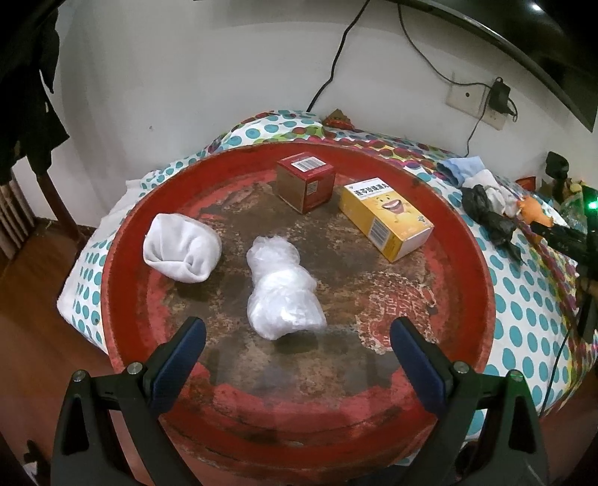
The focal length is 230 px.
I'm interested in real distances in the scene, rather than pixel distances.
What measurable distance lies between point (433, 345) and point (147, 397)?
4.31 inches

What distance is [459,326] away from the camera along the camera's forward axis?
14.9 centimetres

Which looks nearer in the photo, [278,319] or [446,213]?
[278,319]

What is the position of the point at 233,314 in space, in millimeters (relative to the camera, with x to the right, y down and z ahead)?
(-47, 44, 160)

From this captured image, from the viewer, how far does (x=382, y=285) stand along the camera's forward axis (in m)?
0.183

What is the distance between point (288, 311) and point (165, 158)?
0.675m

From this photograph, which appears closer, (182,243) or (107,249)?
(182,243)

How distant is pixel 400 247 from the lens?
0.183 meters

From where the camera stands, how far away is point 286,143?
27.4 cm

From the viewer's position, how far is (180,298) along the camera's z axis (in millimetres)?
165

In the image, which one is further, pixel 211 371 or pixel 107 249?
pixel 107 249

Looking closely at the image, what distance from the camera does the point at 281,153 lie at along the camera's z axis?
0.280 meters

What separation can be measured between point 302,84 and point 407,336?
0.492m

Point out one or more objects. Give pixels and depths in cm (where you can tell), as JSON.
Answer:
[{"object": "rolled white sock", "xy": [181, 252], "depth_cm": 14.7}, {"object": "round red tray", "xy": [126, 227], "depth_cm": 16.0}, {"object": "orange toy", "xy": [535, 209]}, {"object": "yellow box", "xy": [387, 217], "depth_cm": 19.4}, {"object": "red box", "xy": [305, 180], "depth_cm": 20.3}]

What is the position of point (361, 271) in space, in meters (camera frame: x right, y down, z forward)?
(0.054, 0.015, 0.192)

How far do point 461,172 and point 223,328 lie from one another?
415 millimetres

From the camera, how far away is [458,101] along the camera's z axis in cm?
32.4

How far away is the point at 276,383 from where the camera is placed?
130mm
